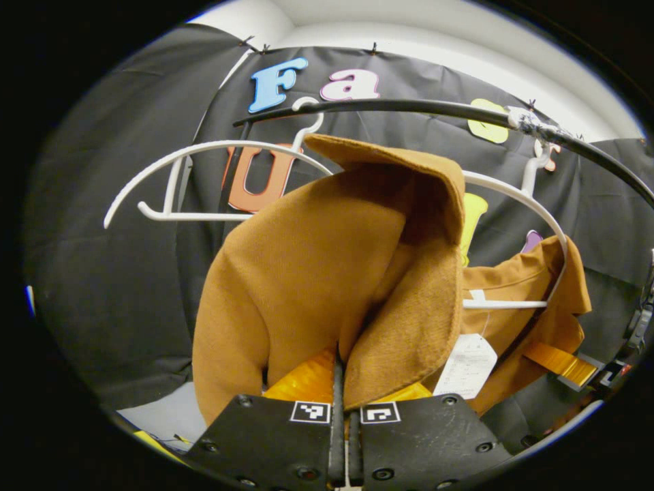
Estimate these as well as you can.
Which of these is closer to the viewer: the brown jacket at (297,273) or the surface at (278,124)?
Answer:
brown jacket at (297,273)
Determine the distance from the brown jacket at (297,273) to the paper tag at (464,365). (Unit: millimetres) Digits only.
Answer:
145
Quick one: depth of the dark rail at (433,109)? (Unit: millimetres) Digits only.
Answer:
132
